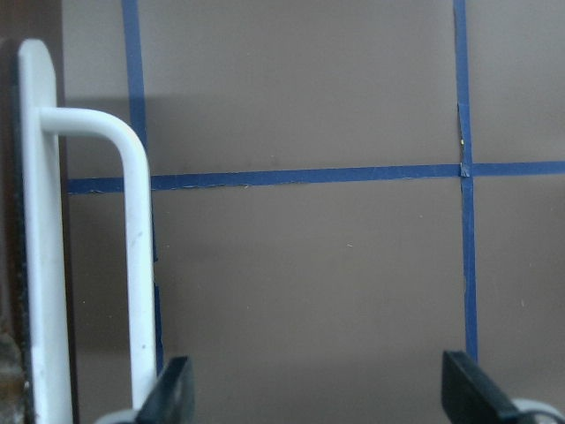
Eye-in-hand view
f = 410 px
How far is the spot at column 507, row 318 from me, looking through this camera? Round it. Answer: 0.32 m
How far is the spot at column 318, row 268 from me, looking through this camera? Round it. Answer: 0.30 m
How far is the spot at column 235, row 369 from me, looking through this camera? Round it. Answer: 0.29 m
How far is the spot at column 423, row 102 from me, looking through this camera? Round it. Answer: 0.31 m
